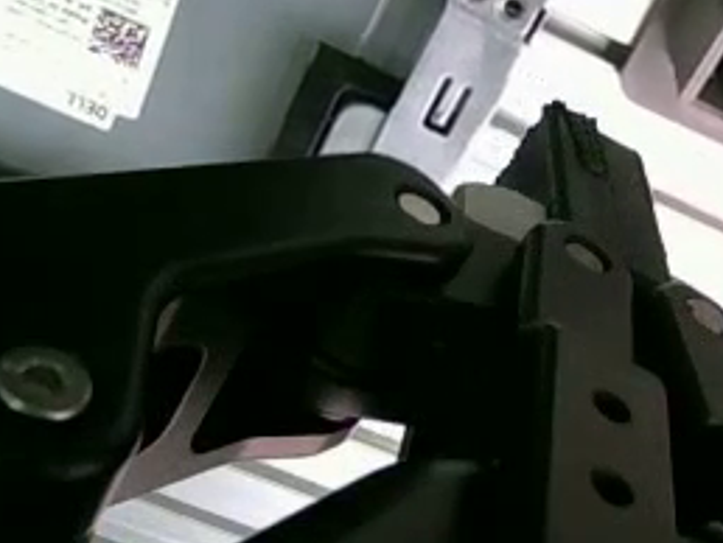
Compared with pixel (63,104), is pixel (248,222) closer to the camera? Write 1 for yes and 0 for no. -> 1
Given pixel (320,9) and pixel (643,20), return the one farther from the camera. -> pixel (643,20)
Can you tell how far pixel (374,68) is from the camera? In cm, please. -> 21.4
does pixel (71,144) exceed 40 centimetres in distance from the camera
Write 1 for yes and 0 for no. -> 0
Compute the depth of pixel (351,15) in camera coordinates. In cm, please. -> 21.1
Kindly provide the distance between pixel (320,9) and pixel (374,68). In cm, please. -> 1.5
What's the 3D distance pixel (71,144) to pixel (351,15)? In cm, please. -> 6.6
